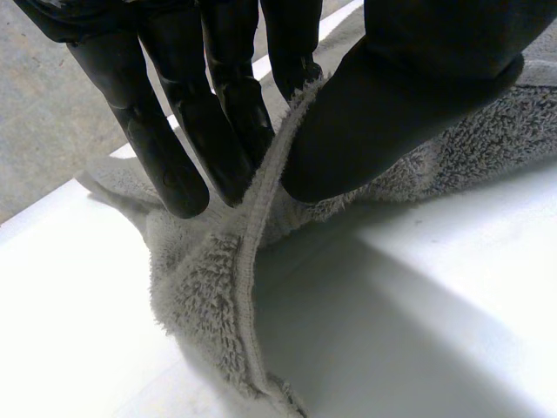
Between the surface at (x=36, y=204) and the surface at (x=36, y=102), how far is it? Tell me briefly. -> 16.0 centimeters
depth from camera for the surface at (x=96, y=206)
Tell me briefly. -> Depth: 44.1 centimeters.
Quick one: depth of the surface at (x=14, y=225)? Tell me briefly. -> About 50.3 centimeters.
Less than 40 centimeters between the lens and the surface at (x=10, y=213)? -> No.
